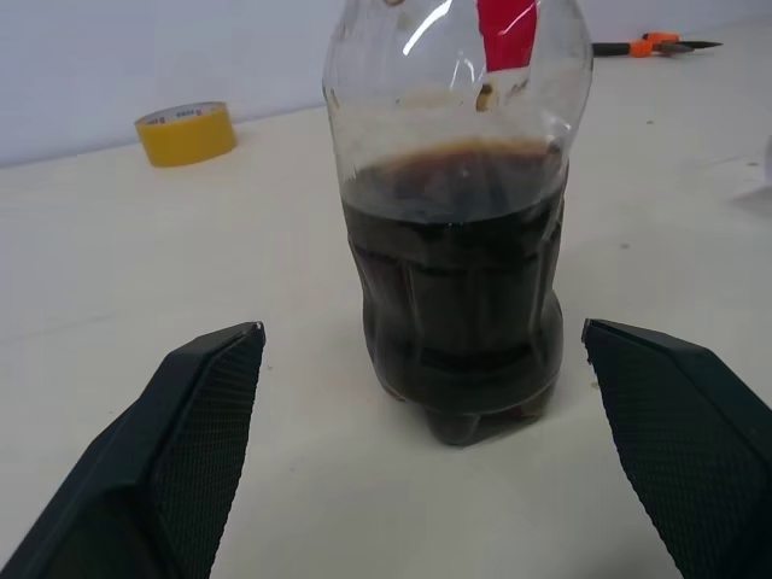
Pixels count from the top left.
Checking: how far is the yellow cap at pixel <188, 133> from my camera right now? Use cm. The z-distance from the camera to the yellow cap at pixel <188, 133> is 46.0 cm.
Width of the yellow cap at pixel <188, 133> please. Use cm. The physical width of the yellow cap at pixel <188, 133> comes out to 8.5 cm.
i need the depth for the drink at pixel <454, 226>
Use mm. The distance from the camera to the drink at pixel <454, 226> is 110 mm.
